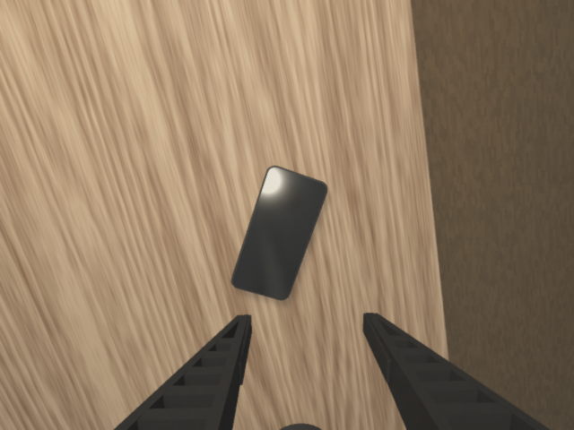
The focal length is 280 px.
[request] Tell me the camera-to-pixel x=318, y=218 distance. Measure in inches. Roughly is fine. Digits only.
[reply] 12
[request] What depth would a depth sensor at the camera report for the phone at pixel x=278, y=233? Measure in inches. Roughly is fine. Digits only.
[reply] 12
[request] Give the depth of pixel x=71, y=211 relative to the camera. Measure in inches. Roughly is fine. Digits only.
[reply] 11
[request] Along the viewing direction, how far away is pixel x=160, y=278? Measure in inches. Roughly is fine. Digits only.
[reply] 12
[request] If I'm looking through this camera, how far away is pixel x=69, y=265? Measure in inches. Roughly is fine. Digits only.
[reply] 12
